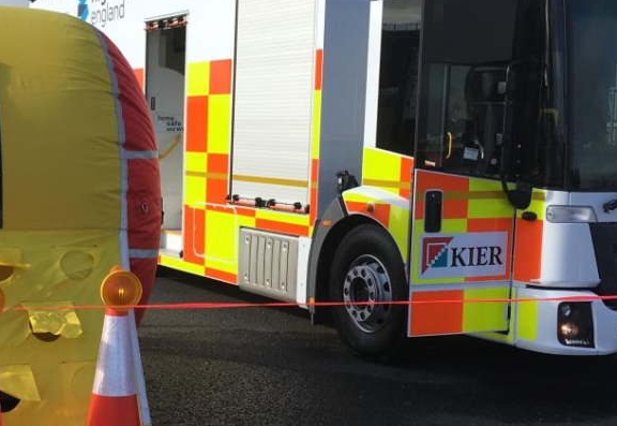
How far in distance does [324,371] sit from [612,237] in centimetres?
206

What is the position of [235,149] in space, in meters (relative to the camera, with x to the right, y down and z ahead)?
(-0.60, -0.51, 8.18)

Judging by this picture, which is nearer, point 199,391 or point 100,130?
point 100,130

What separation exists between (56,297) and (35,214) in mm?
424

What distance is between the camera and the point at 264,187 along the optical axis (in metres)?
7.91

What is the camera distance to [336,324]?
731cm

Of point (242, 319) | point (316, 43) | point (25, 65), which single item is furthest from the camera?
point (242, 319)

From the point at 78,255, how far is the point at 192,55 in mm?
4196

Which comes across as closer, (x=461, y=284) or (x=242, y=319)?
(x=461, y=284)

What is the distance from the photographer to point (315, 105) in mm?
7299

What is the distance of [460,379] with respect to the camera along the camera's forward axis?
6.93m

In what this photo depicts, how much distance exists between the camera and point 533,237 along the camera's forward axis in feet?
19.8

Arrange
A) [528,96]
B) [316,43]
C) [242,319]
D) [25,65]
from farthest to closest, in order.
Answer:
[242,319]
[316,43]
[528,96]
[25,65]

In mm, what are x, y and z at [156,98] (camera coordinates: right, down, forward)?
(-1502, -1138, 9924)

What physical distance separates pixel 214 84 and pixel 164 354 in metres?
2.47

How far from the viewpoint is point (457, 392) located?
6.56m

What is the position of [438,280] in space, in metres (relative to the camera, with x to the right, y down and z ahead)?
(0.77, 0.41, 6.14)

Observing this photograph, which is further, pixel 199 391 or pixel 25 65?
pixel 199 391

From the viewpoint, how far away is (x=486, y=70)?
6.05m

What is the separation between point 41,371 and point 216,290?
5854mm

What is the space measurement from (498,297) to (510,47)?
1472 mm

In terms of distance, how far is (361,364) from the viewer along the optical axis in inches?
282

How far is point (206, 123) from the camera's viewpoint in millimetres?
8599
